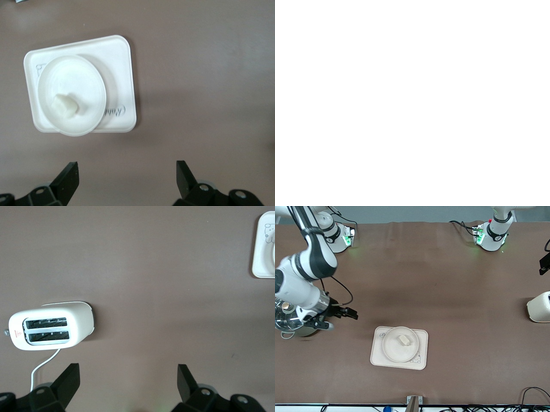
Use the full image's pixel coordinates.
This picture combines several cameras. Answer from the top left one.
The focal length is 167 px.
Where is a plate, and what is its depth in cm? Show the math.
Position in the image: (81, 81)
Endpoints: (50, 61), (94, 128)
Apparent size = √((94 − 50)² + (128 − 61)²) = 80 px
Actual size ≈ 20.5 cm
Depth = focal length × actual size / apparent size = 167 × 20.5 / 80 = 42.8 cm
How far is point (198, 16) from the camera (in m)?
0.326
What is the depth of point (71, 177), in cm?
13.3
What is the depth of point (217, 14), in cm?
31.7
